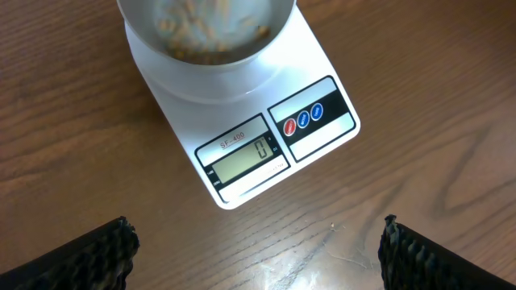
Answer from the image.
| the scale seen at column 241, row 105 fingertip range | 151 mm |
